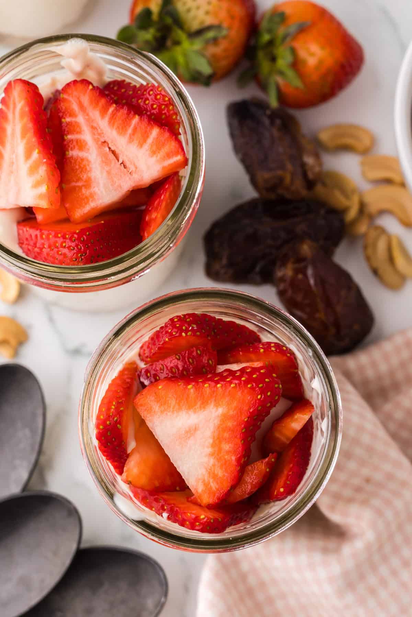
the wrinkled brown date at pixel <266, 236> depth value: 37 cm
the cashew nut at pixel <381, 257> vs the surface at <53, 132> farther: The cashew nut at pixel <381, 257>
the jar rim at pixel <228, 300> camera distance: 31 cm
